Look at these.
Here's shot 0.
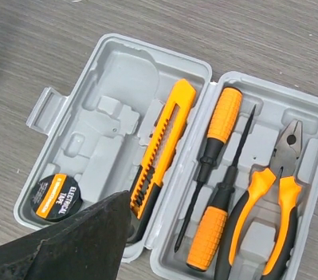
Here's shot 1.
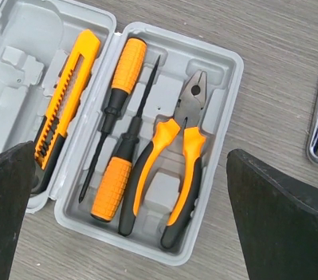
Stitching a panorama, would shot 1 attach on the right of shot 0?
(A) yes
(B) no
(A)
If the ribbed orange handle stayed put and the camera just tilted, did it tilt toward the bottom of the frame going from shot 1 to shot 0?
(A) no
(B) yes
(A)
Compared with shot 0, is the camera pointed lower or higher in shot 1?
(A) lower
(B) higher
(A)
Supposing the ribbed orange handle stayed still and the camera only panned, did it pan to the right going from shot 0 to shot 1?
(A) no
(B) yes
(B)
